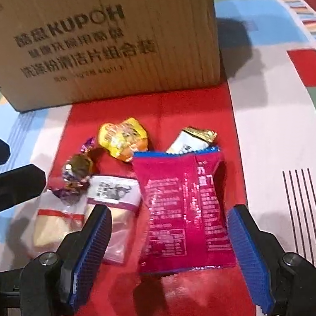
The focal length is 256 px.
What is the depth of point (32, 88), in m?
0.228
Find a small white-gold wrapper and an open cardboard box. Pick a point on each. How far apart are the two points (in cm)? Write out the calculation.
Small white-gold wrapper: pixel (192, 139), depth ≈ 18.0 cm
Open cardboard box: pixel (104, 30), depth ≈ 17.4 cm
Gap in the image plane ≈ 10.4 cm
Depth gap = 18.0 - 17.4 = 0.6 cm
Straight-line distance = √(gap in the image plane² + depth gap²) = √(10.4² + 0.6²) = 10.4 cm
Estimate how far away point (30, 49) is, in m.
0.188
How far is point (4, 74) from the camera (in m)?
0.210
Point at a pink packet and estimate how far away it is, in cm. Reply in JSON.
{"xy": [183, 212], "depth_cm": 13.6}
